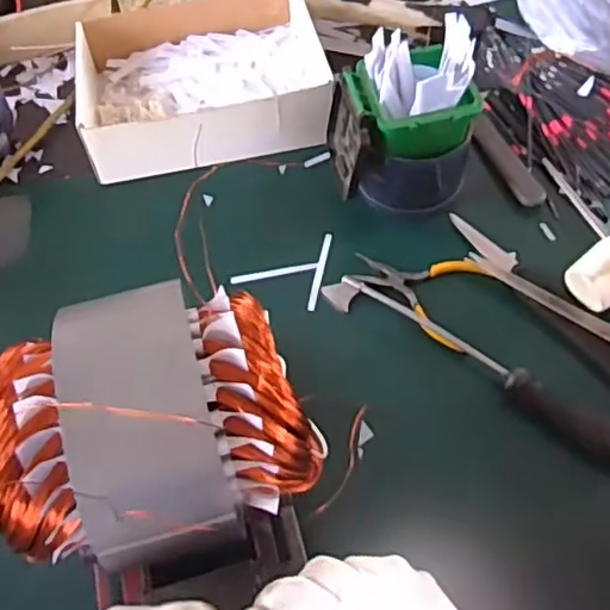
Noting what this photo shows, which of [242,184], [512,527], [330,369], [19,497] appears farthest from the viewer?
[242,184]

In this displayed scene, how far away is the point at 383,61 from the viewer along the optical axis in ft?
1.821

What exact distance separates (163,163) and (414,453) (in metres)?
0.344

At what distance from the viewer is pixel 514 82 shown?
0.688 metres

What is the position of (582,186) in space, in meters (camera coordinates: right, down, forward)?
(0.251, -0.111, 0.643)

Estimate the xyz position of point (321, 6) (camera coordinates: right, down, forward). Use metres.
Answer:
(0.018, -0.321, 0.719)

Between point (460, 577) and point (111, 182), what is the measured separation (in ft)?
1.456

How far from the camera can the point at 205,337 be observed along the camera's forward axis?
1.260 ft

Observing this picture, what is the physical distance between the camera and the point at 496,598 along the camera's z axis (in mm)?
489

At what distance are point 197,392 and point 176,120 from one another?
1.155 ft

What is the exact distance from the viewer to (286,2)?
71.5 centimetres

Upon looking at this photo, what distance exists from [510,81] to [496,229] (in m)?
0.168

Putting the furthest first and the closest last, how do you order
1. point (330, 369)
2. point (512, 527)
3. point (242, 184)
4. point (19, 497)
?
1. point (242, 184)
2. point (330, 369)
3. point (512, 527)
4. point (19, 497)

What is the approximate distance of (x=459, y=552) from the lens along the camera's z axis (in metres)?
0.503

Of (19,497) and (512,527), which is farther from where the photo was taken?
(512,527)

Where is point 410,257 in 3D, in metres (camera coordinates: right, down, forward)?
(0.091, -0.044, 0.617)

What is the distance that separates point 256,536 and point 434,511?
0.414 ft

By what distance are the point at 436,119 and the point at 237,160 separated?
0.676 feet

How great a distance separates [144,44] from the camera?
2.424 ft

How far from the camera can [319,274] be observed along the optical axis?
2.010 feet

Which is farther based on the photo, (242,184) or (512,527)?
(242,184)

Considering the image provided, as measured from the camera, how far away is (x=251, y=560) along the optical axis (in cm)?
47.7
